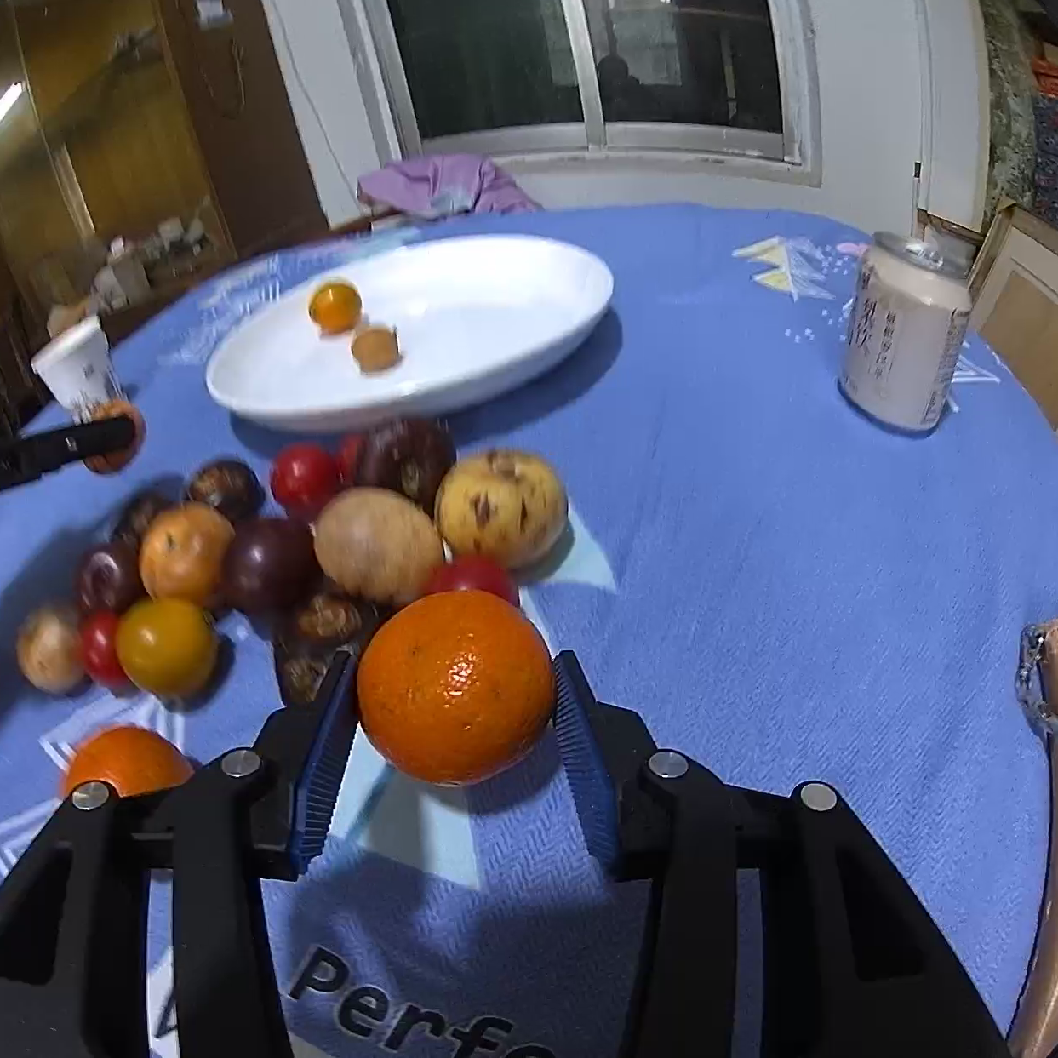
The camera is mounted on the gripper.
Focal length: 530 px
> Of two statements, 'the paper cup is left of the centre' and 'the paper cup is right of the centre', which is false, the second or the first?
the second
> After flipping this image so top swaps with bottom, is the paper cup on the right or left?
left
